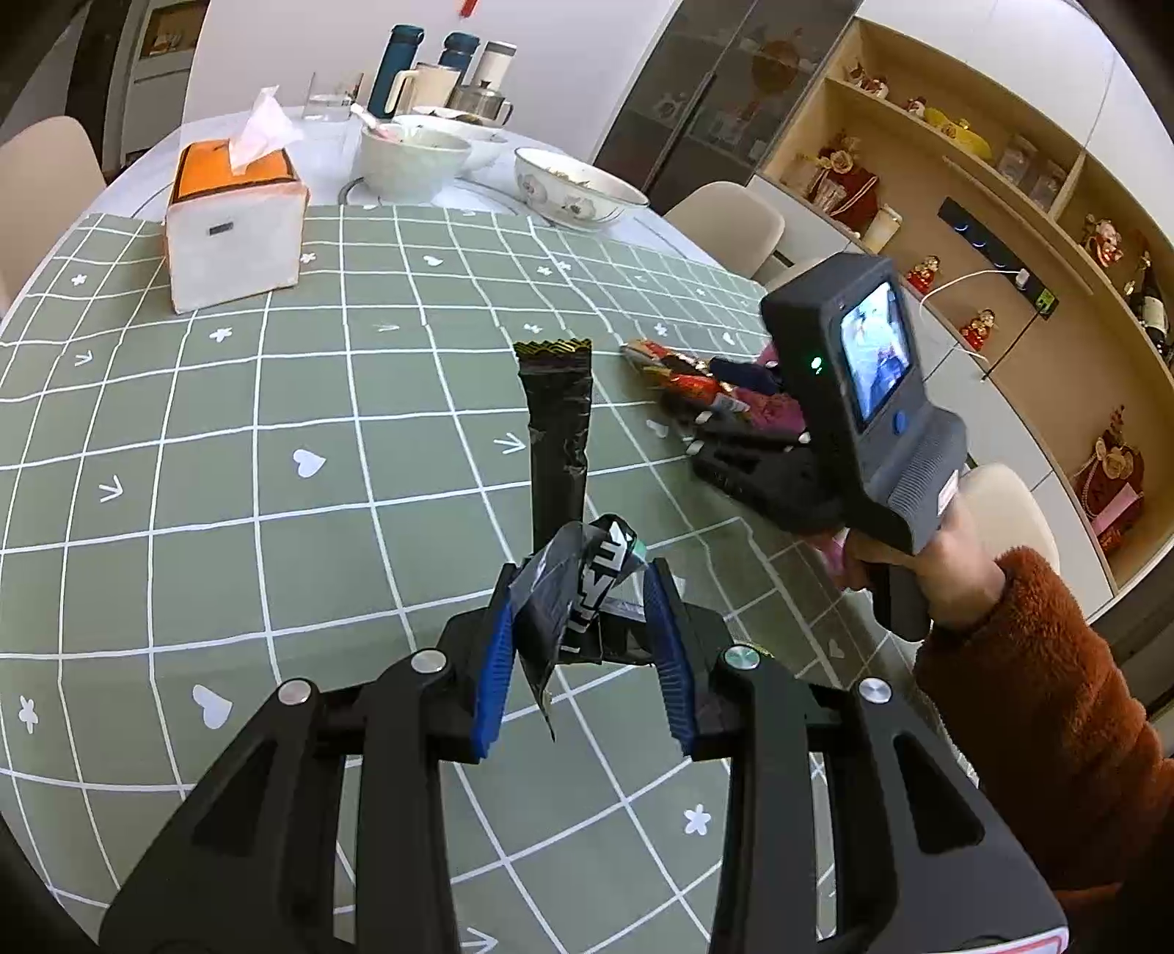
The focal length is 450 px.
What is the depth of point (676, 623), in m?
0.089
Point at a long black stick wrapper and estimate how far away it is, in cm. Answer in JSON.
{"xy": [552, 369], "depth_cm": 9.8}
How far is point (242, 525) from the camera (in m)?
0.136
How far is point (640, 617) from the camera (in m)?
0.114
